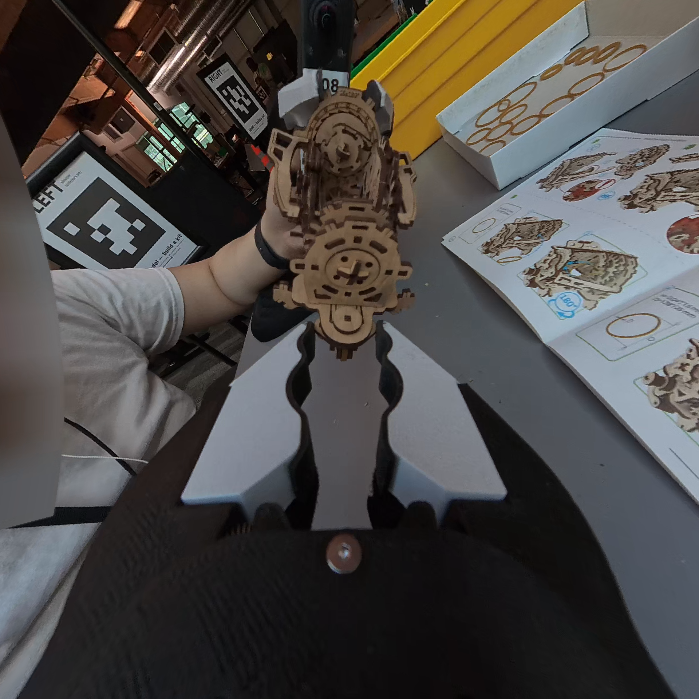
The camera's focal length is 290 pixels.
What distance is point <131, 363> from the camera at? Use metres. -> 0.380 metres
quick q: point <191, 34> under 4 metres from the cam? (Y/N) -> N
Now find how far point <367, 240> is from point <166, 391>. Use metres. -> 0.388 metres
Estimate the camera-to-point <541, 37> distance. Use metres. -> 0.322 metres
